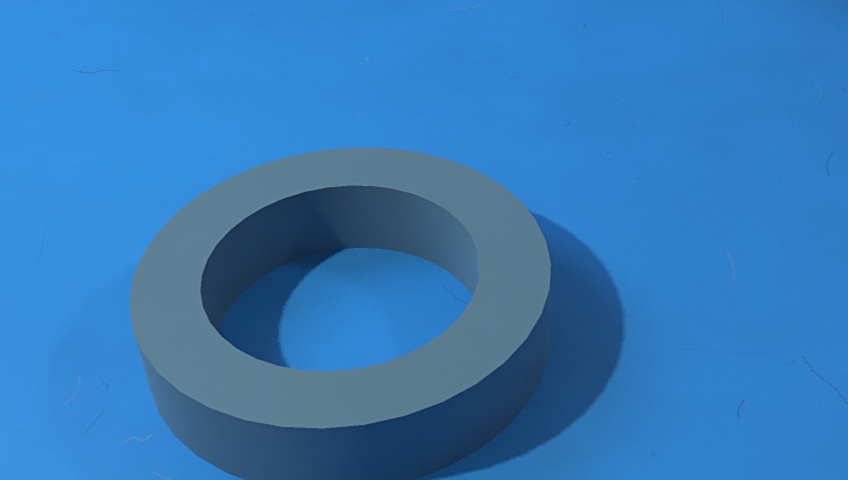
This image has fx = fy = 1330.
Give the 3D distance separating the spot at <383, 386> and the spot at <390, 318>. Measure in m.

0.055

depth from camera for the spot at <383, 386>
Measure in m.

0.326

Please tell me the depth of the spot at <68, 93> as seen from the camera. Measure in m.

0.482

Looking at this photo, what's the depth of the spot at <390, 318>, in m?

0.380

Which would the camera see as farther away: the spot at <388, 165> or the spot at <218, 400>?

spot at <388, 165>

